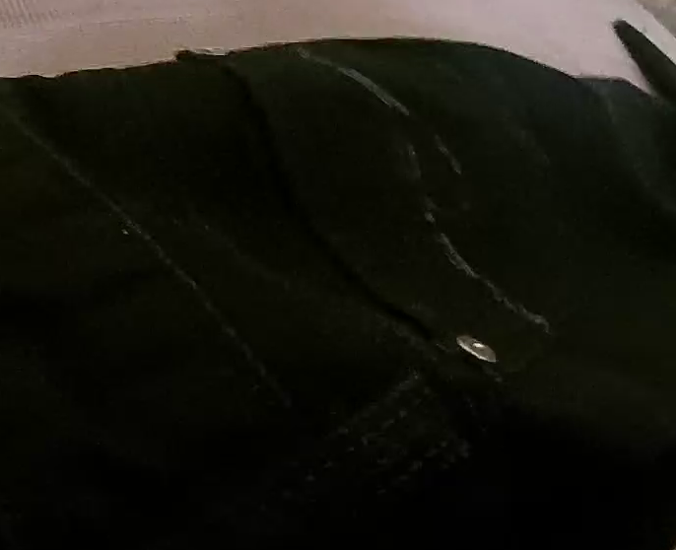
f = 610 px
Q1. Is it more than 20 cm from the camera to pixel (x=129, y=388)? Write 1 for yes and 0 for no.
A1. 0

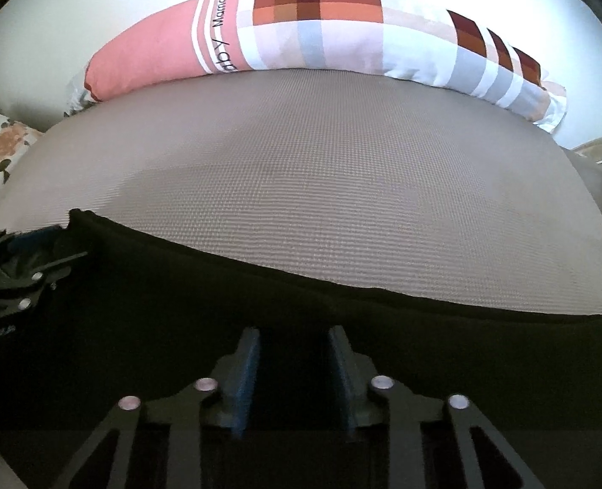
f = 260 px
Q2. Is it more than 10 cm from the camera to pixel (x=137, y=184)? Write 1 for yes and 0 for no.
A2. 1

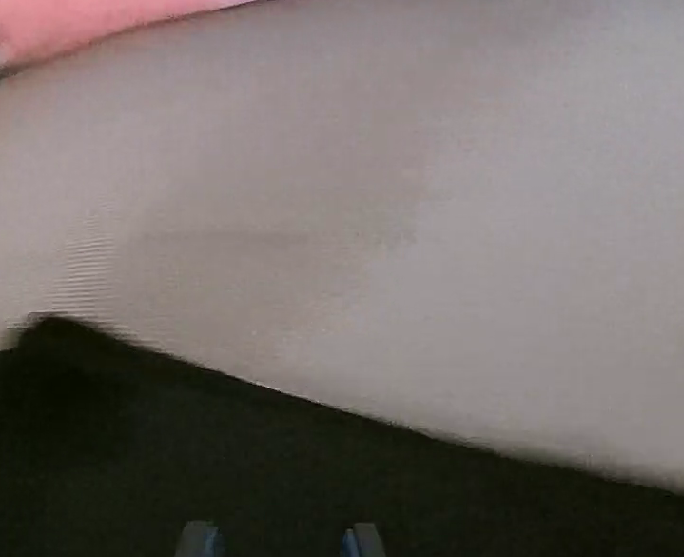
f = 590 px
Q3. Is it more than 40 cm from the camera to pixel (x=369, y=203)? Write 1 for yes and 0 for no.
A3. 0

